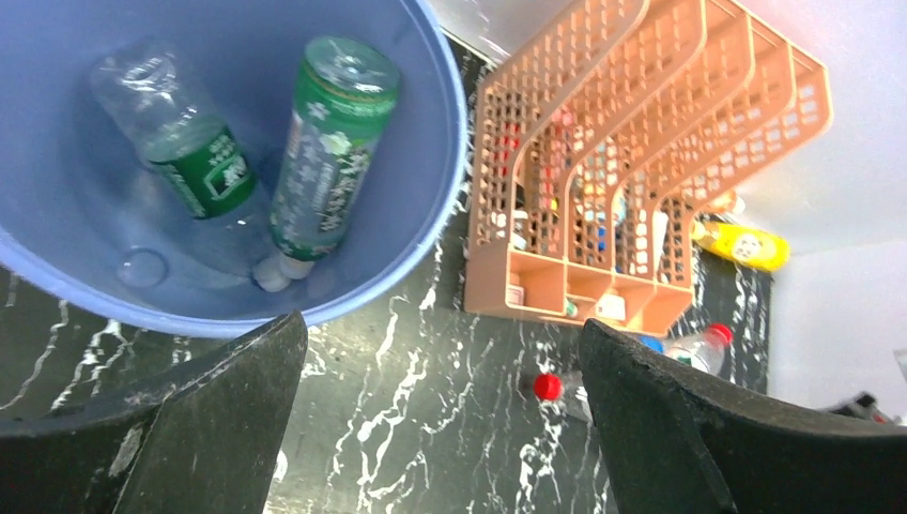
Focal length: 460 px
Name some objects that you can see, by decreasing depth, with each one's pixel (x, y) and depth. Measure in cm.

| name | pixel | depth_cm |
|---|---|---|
| yellow bottle | [752, 247] | 80.3 |
| clear plastic bottle | [567, 389] | 62.1 |
| orange dish rack | [509, 165] | 54.0 |
| clear plastic bottle | [156, 99] | 30.2 |
| blue plastic bin | [431, 196] | 28.3 |
| clear plastic bottle | [346, 96] | 27.8 |

